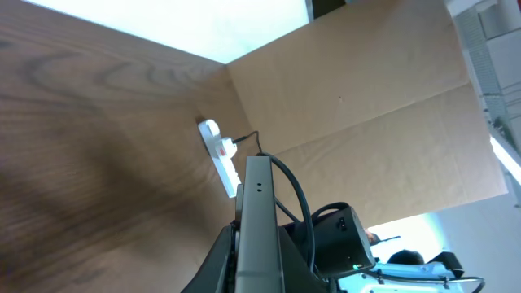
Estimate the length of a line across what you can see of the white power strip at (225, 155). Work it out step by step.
Physical size ≈ 6.4 cm
Edge pixels: (213, 161), (236, 151)
Size in the image = √((236 - 213)² + (161 - 151)²) = 25 px
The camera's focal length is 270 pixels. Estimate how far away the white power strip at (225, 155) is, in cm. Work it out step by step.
Distance from the camera = focal length × physical size / size in the image = 270 × 6.4 / 25 = 69.1 cm
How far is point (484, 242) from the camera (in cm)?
314.9
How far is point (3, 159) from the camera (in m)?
0.258
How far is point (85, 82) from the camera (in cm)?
38.5
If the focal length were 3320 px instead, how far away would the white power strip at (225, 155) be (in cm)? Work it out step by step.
Distance from the camera = focal length × physical size / size in the image = 3320 × 6.4 / 25 = 849.9 cm
